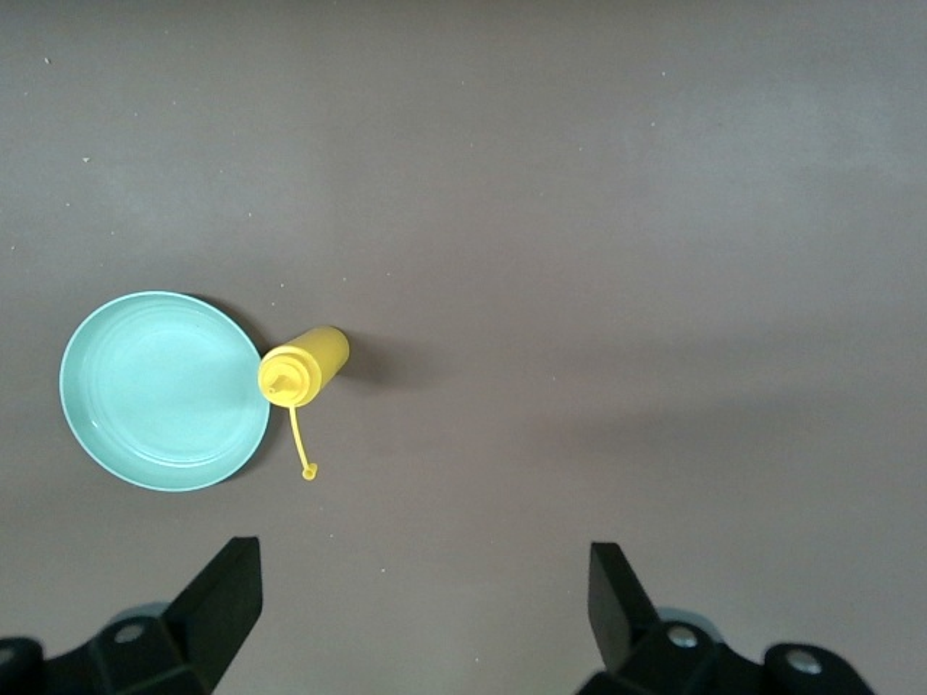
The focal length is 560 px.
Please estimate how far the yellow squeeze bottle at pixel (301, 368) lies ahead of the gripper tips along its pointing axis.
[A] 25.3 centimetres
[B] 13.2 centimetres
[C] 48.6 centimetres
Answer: A
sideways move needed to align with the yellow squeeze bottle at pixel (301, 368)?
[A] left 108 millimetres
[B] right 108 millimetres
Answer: A
